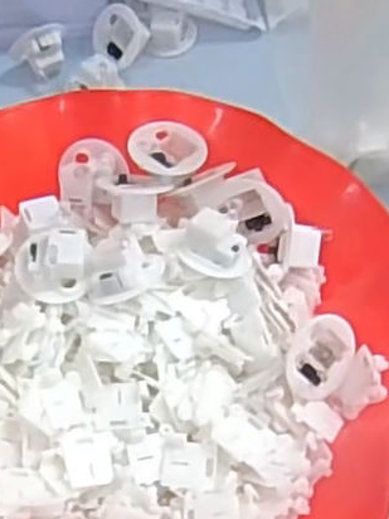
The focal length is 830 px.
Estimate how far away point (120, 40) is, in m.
0.45
